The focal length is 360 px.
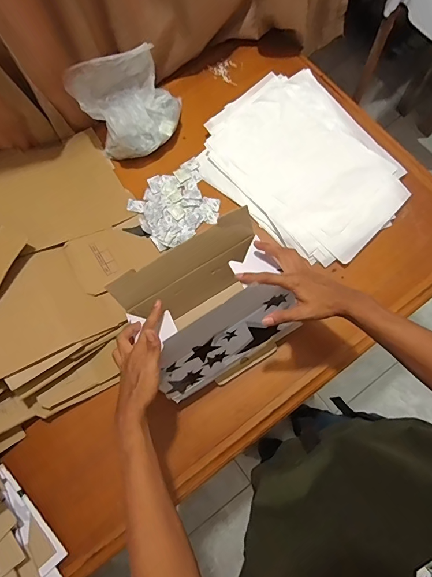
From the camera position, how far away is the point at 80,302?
72.5cm

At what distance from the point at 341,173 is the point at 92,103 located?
0.554m

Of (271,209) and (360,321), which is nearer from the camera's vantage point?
(360,321)

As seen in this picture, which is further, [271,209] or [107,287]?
[271,209]

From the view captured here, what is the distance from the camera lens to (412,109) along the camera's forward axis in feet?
5.426

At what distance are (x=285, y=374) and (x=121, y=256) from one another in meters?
0.418

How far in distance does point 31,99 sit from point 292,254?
22.68 inches

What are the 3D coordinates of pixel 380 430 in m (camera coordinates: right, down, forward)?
(0.195, 0.168, 0.431)

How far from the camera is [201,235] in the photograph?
0.629 m

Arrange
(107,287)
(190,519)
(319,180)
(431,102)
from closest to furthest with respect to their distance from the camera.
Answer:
1. (107,287)
2. (319,180)
3. (190,519)
4. (431,102)

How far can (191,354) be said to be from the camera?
58.7 centimetres

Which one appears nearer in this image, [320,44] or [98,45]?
[98,45]

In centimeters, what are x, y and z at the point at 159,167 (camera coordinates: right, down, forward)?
(-13.3, -28.5, 86.1)

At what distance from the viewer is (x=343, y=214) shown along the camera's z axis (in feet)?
2.466

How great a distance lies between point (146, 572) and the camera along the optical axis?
0.377 metres

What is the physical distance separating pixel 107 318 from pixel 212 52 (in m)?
0.705

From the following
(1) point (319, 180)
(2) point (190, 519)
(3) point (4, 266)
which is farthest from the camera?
(2) point (190, 519)

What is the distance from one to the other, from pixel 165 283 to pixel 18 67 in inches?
17.47

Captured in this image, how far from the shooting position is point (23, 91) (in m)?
0.670

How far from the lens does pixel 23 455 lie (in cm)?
70.6

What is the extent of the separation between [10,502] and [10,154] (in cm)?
71.9

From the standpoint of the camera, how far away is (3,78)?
2.080 feet

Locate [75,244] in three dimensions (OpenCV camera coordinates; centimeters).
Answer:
(-29.5, -9.1, 76.3)
